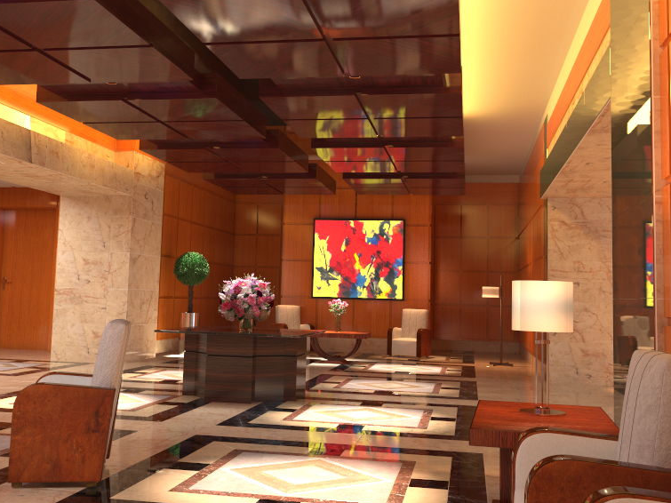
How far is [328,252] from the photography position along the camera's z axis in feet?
56.0

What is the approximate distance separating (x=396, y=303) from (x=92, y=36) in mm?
11217

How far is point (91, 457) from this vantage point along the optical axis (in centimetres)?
461

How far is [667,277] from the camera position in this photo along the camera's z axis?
4.54 m

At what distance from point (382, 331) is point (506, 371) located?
13.0 feet

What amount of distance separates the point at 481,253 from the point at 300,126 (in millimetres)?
9851

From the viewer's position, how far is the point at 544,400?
9.57 meters

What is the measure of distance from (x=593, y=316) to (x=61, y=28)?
27.8 ft

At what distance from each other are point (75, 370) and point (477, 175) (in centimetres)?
1100

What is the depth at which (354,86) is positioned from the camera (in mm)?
8277

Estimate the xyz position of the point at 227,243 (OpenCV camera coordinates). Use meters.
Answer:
(-2.65, -0.21, 19.19)

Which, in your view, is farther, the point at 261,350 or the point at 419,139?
the point at 419,139

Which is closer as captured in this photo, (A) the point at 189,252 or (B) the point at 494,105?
(B) the point at 494,105

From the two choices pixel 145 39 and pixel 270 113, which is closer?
pixel 145 39

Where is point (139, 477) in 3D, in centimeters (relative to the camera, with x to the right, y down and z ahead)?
(-121, 140, 492)

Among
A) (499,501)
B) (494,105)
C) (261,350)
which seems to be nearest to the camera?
(499,501)

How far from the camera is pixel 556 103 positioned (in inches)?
415

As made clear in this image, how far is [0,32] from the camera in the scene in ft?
21.2

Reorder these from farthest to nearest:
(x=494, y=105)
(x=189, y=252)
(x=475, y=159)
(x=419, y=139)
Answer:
(x=475, y=159) > (x=189, y=252) > (x=494, y=105) > (x=419, y=139)

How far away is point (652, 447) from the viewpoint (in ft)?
9.56

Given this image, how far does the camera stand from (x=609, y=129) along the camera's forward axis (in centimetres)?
716

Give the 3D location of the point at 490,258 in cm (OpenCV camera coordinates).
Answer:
(365, 15, 1873)

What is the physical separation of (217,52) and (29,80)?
234 cm
